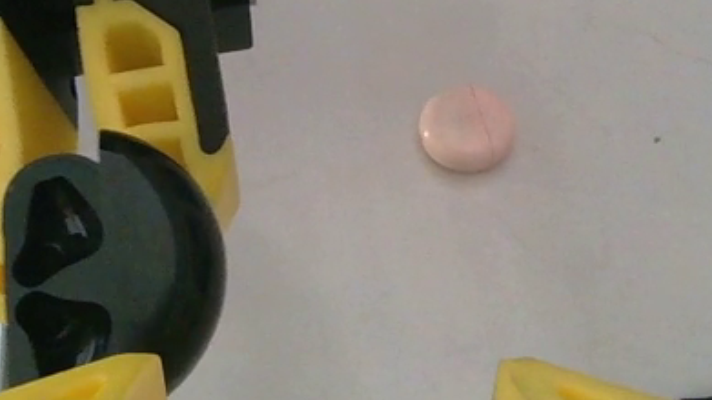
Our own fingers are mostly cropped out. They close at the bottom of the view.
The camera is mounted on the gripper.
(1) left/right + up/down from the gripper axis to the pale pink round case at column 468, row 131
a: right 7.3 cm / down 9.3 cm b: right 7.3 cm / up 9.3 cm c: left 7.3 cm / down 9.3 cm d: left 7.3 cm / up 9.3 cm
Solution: a: right 7.3 cm / down 9.3 cm
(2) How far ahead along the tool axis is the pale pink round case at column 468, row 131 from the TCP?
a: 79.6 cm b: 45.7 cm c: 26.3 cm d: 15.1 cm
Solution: c: 26.3 cm
